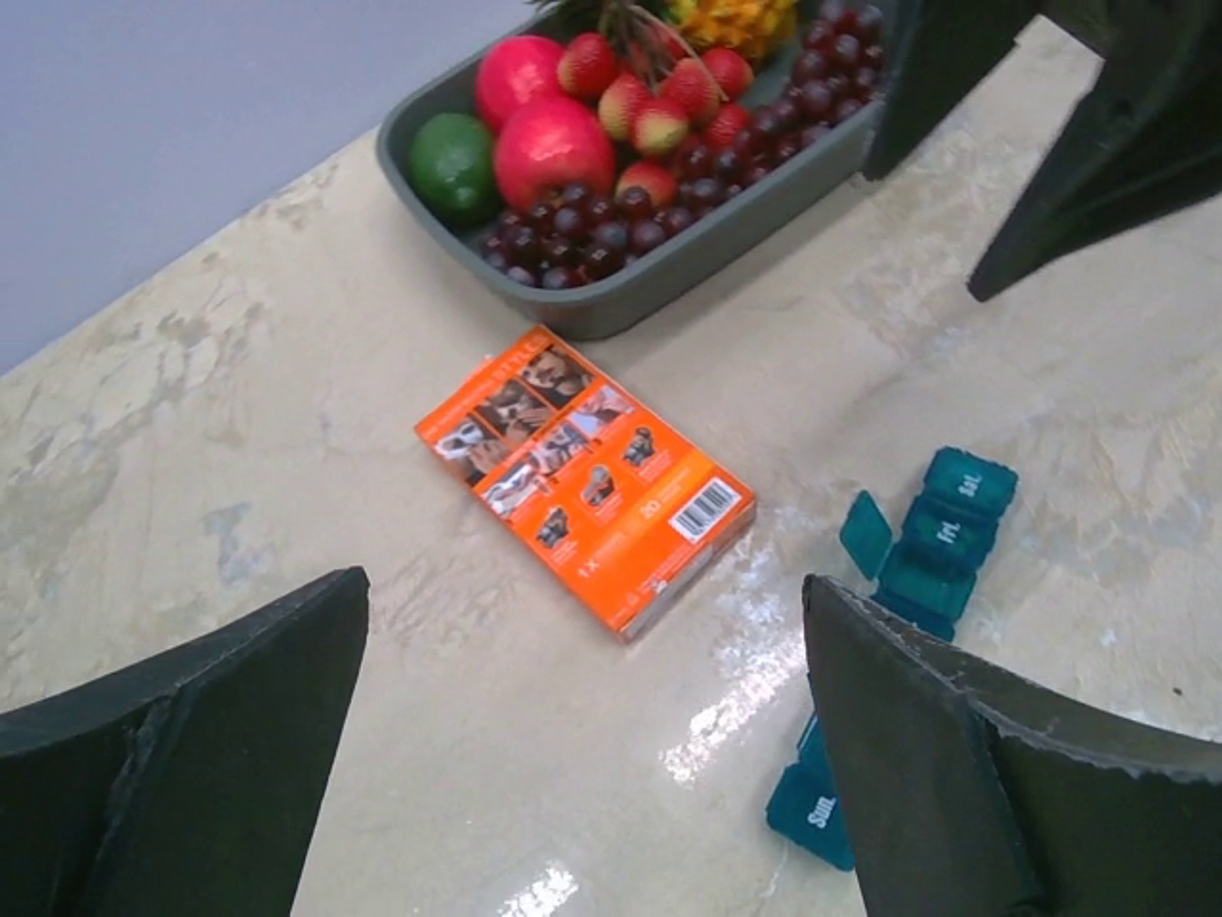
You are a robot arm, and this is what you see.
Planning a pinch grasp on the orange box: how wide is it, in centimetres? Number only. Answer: 9.8
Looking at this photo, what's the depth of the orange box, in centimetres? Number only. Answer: 39.3
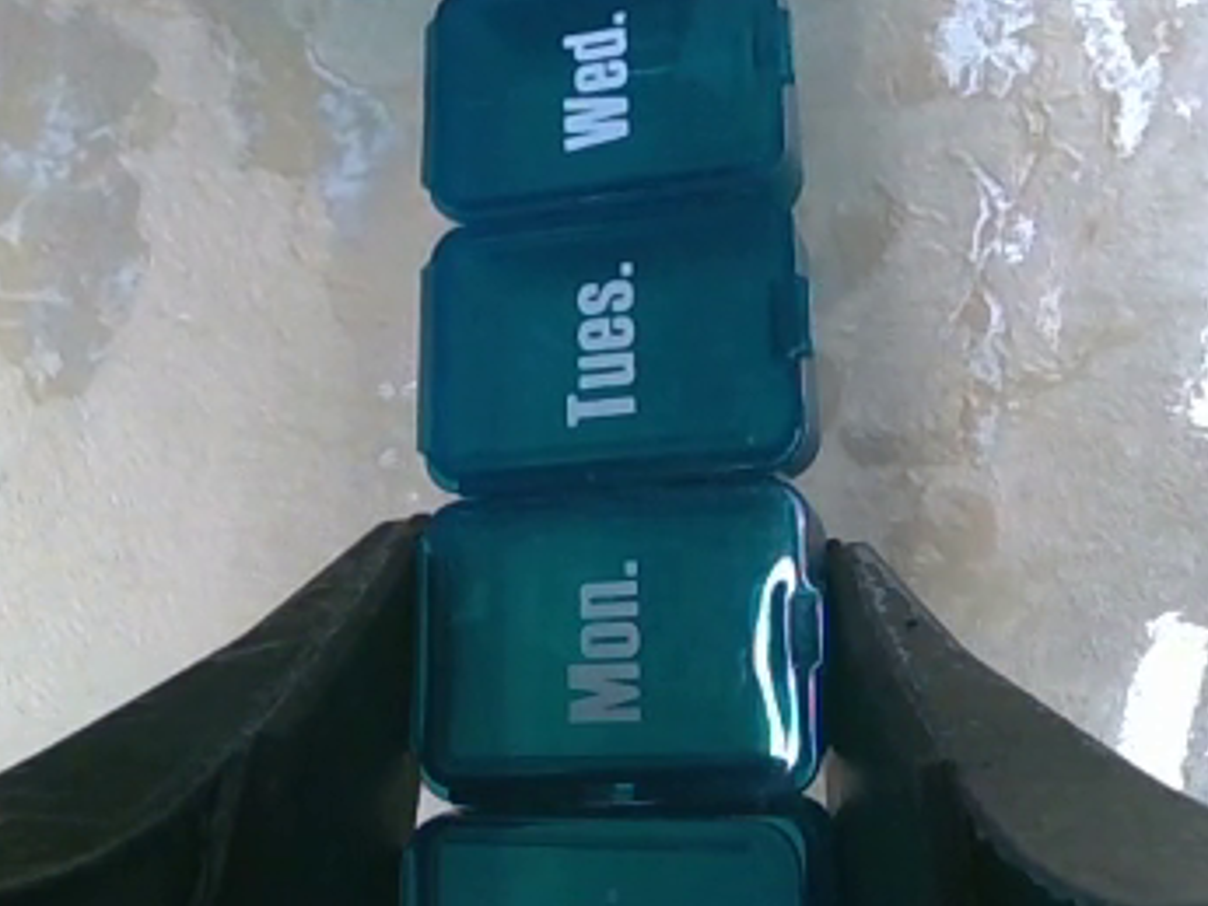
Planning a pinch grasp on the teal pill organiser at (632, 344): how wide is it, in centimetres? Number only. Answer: 2.6
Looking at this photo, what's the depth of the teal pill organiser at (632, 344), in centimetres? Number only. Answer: 13.3
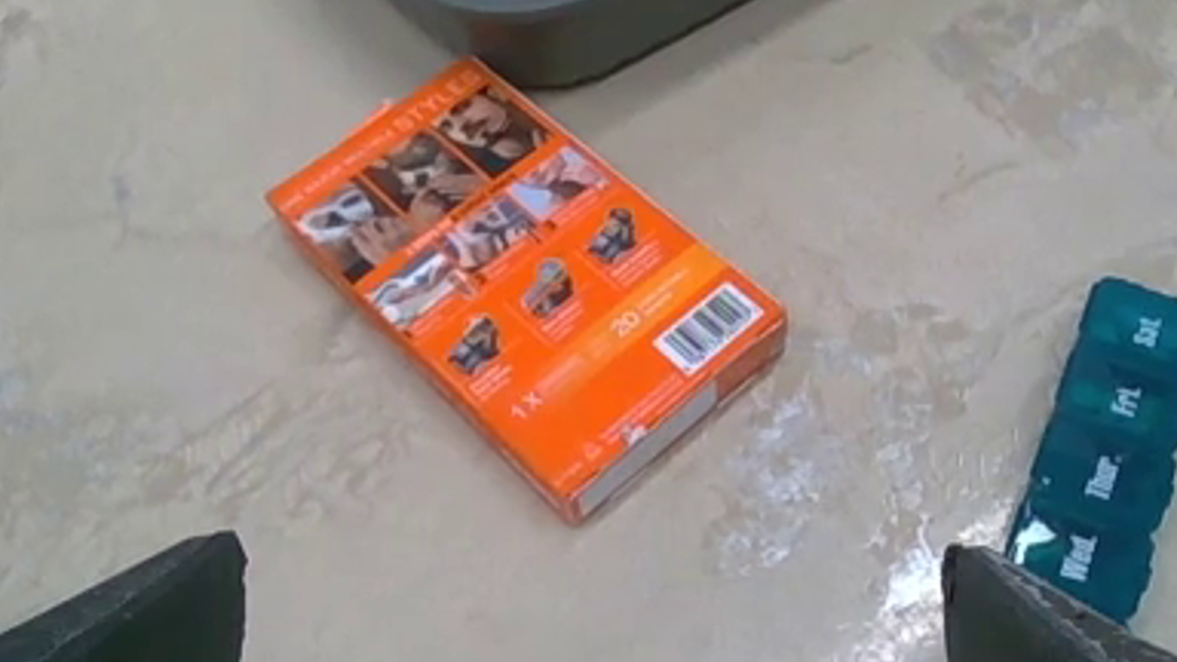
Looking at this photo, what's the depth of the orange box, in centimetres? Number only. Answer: 40.8
